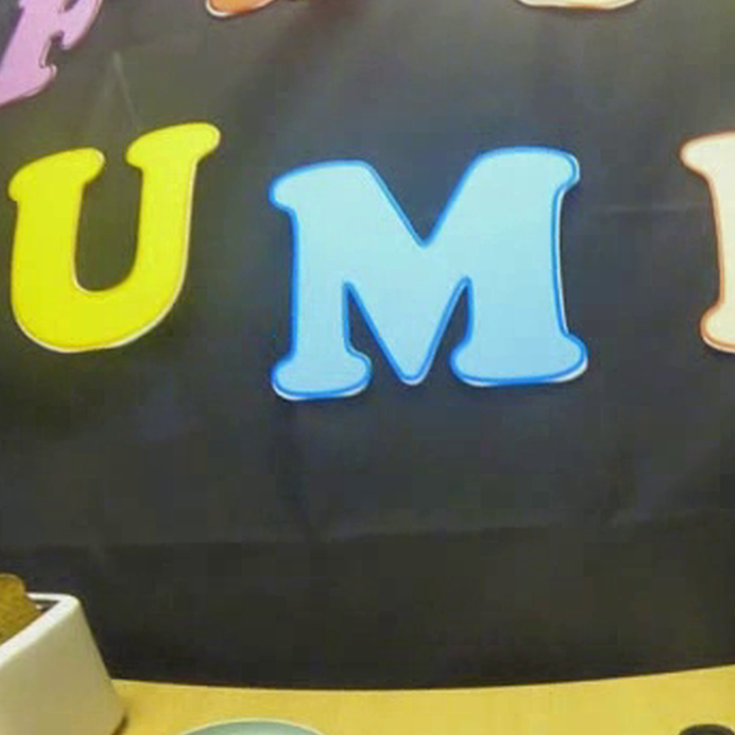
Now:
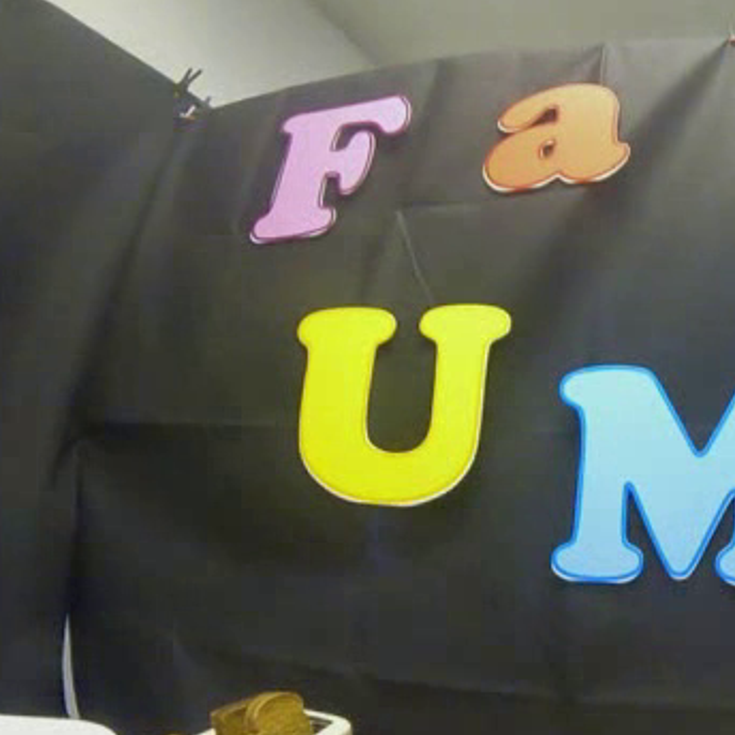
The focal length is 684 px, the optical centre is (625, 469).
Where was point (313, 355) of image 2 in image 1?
[22, 208]
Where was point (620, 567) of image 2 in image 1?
[347, 377]
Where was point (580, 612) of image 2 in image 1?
[311, 436]
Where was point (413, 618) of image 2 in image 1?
[141, 474]
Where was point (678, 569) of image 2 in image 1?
[410, 373]
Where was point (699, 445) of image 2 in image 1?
[424, 234]
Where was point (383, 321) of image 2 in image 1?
[91, 159]
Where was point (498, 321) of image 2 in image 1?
[207, 137]
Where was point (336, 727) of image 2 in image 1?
[62, 607]
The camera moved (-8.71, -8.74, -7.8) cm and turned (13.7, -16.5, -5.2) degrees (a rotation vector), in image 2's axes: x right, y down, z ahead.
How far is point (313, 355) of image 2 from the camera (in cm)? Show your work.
Match in image 1: (22, 208)
Lens distortion: too large to triangulate
Estimated depth ≈ 93.7 cm
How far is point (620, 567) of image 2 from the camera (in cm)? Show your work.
Match in image 1: (347, 377)
Lens distortion: too large to triangulate
Estimated depth ≈ 84.2 cm
